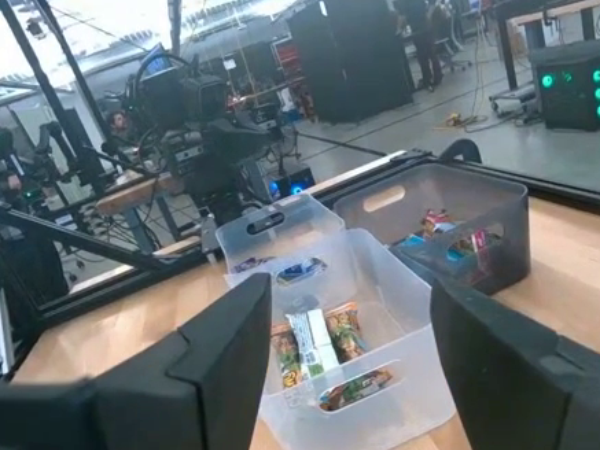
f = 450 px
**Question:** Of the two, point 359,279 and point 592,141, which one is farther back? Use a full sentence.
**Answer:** Comparing point 592,141 and point 359,279, the more distant object is point 592,141.

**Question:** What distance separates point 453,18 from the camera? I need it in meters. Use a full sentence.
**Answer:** The distance between the camera and point 453,18 comes out to 4.50m.

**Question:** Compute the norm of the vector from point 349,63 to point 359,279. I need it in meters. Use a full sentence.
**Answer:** From point 349,63 to point 359,279 it is 4.27m.

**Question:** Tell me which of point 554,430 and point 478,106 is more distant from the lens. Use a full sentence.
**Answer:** Ranking point 554,430 and point 478,106 by depth, the farther comes out as point 478,106.

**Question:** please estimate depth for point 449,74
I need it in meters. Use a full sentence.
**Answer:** The camera sees point 449,74 at a depth of 4.64m.

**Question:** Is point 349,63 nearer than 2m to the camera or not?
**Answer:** No.

